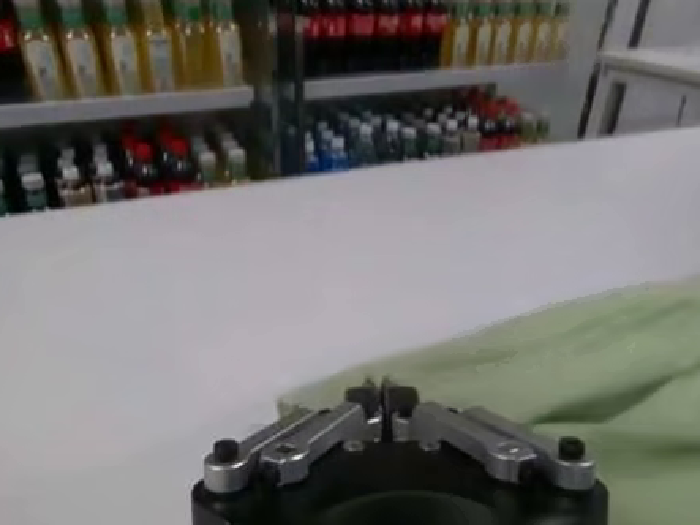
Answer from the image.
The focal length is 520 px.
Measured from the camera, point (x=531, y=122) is 63 in away.
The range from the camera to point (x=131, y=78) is 42 in.
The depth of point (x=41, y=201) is 43 in.
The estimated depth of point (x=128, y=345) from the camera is 12 in.
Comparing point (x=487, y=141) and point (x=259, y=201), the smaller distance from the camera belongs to point (x=259, y=201).
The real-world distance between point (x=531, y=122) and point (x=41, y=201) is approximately 53 in.
